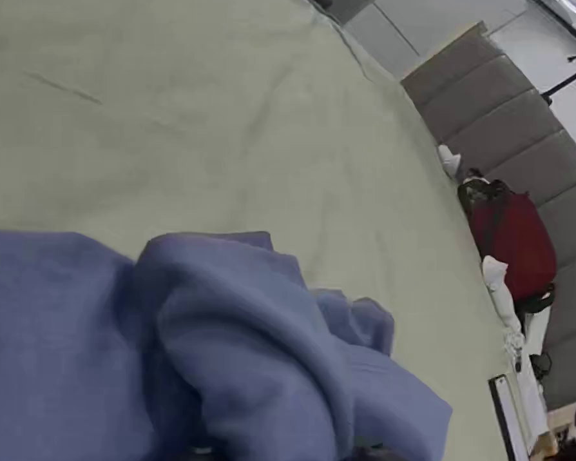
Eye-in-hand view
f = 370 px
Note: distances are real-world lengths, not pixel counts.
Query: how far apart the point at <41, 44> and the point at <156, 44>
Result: 96 mm.
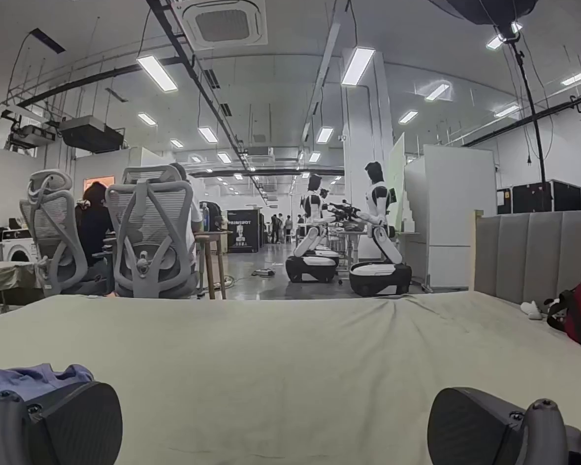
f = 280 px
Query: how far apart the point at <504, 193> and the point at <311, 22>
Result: 4580 mm.
